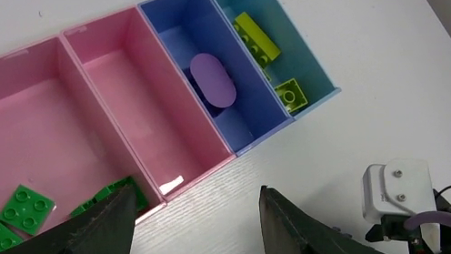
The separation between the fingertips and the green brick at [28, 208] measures 8.1 in.
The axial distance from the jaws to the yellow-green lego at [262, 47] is 10.5 in.
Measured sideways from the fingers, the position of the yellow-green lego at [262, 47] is 2.6 in to the right.
